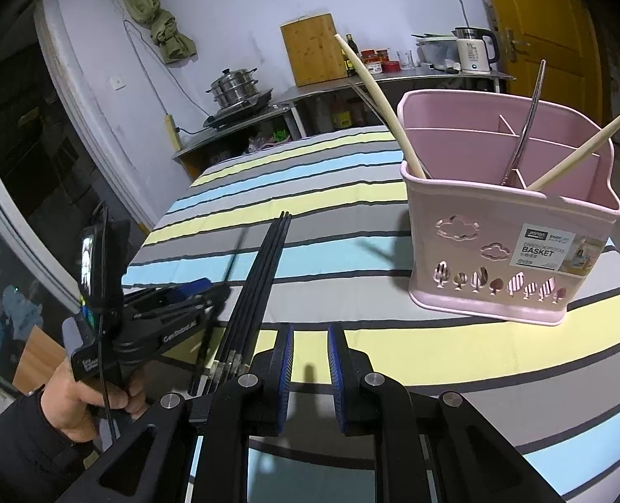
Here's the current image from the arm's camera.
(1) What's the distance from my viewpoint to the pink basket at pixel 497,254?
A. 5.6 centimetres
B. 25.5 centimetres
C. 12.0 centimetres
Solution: C
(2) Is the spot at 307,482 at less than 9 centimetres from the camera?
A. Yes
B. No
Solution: B
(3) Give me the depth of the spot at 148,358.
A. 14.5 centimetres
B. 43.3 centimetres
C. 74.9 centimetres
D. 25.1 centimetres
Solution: A
